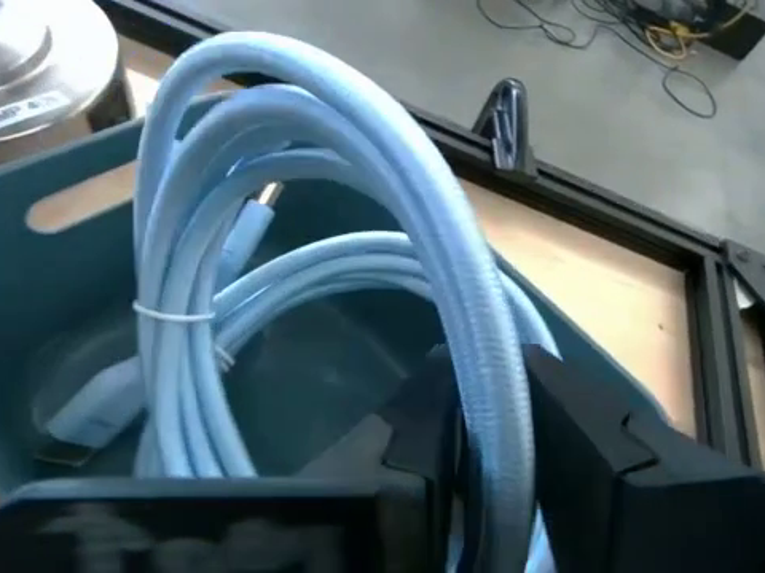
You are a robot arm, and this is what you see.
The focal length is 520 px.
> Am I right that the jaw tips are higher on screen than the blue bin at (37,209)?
no
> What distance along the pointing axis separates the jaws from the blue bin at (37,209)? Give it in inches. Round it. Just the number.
2
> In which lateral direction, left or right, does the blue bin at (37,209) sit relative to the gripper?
left
